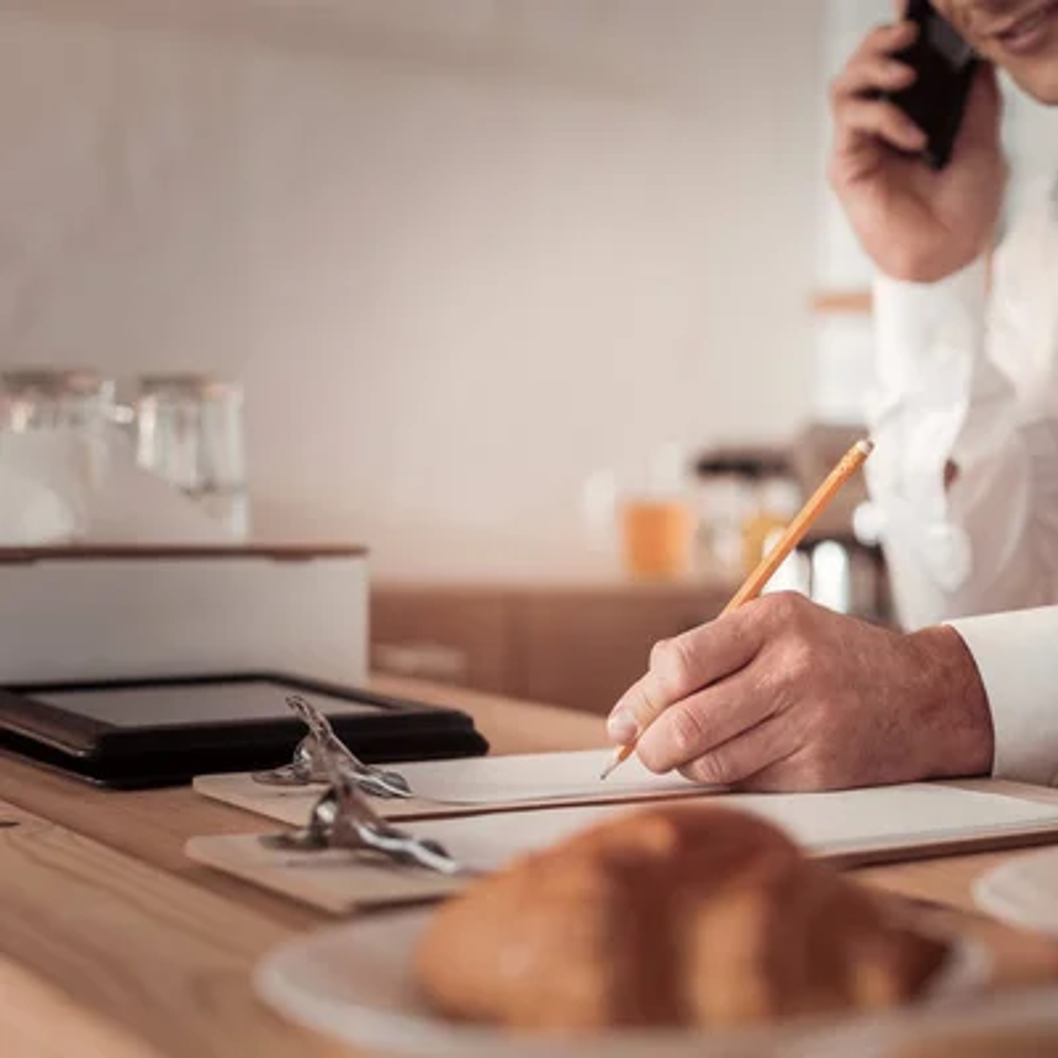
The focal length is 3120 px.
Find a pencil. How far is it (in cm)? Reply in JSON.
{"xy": [781, 551], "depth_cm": 120.1}
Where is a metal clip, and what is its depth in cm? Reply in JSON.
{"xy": [361, 831], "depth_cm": 97.9}
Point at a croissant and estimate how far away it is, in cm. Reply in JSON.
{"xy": [670, 932], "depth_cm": 75.6}
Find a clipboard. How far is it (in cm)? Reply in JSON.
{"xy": [543, 829], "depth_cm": 102.4}
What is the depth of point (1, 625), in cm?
145.1
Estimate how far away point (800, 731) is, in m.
1.151
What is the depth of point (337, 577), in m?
1.548
